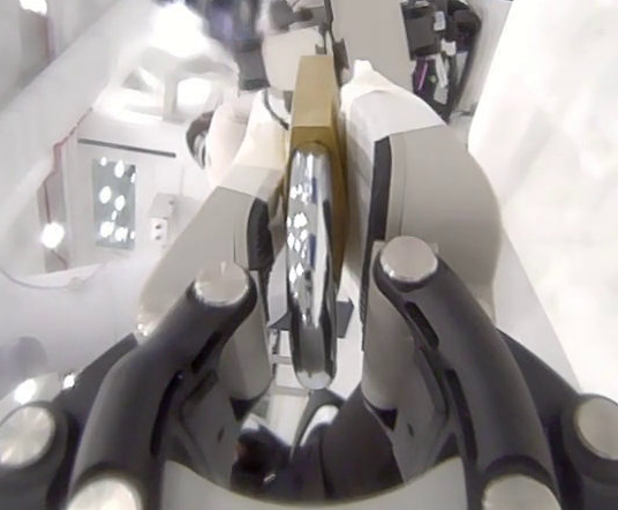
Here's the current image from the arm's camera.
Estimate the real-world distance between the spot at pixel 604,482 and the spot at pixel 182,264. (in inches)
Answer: 2.7
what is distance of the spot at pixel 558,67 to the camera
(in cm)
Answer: 40.1
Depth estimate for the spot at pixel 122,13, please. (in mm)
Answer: 5499
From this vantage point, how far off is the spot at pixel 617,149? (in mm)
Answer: 324
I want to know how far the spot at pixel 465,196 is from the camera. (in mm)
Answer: 97
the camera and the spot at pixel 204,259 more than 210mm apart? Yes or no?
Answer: no
